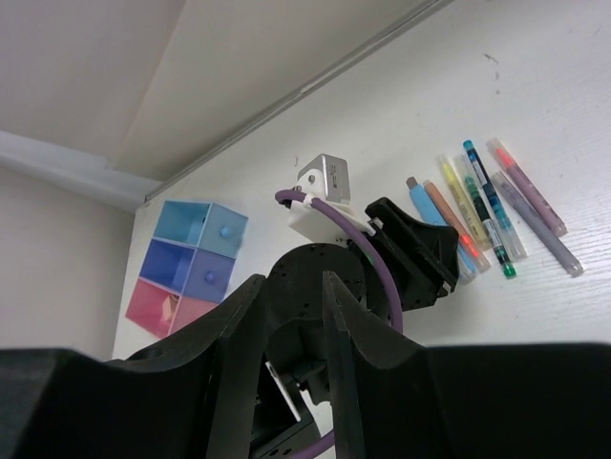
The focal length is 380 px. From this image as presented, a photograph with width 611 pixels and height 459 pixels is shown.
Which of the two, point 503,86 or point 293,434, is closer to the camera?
point 293,434

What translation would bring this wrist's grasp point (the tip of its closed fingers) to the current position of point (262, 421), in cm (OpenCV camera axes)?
(-2.2, 9.5, 7.8)

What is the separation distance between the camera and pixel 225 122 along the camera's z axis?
770mm

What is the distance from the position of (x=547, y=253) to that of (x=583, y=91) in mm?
163

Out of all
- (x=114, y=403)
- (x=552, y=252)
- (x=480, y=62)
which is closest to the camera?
(x=114, y=403)

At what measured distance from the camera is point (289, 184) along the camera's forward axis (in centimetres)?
59.3

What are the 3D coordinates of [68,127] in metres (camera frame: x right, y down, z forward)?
(-0.499, -0.218, 0.780)

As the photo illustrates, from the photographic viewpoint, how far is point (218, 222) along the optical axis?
1.937 ft

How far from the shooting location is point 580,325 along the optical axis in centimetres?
30.1

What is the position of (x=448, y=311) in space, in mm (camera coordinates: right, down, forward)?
(140, 78, 373)

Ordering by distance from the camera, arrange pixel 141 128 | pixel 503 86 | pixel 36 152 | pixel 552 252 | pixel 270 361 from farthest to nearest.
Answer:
pixel 36 152 → pixel 141 128 → pixel 503 86 → pixel 552 252 → pixel 270 361

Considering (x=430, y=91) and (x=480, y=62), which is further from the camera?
(x=430, y=91)

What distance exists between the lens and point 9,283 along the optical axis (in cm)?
75.0

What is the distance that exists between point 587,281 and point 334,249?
23.3 centimetres

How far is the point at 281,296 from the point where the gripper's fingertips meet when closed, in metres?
0.058

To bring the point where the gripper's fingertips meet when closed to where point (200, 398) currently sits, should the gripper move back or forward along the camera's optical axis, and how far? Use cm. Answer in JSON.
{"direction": "back", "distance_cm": 8.8}

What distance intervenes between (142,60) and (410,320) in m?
0.589

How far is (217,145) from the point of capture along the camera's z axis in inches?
30.69

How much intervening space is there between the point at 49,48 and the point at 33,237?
420mm

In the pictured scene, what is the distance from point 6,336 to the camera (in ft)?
2.356

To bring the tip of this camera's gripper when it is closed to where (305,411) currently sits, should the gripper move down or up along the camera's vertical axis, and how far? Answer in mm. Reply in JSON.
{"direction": "down", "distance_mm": 93}

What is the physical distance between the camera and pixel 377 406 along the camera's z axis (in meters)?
0.051

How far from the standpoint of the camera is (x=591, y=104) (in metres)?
0.347

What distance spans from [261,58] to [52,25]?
313 mm

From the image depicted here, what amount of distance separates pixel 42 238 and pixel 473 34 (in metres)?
0.912

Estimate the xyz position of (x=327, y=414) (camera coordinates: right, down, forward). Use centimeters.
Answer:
(2.4, 20.7, 42.6)
